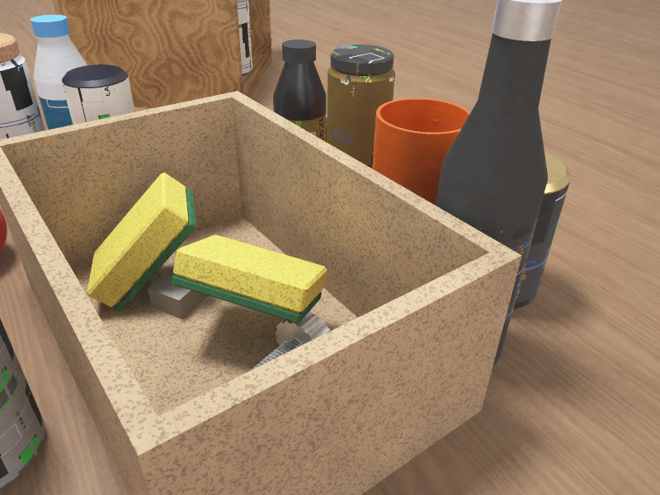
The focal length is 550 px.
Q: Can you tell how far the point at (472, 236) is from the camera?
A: About 30 cm
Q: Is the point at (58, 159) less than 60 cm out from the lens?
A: Yes
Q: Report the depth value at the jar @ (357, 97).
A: About 58 cm
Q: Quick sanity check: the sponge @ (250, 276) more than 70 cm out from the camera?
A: No
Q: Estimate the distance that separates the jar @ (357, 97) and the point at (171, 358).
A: About 34 cm
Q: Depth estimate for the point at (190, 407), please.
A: About 20 cm
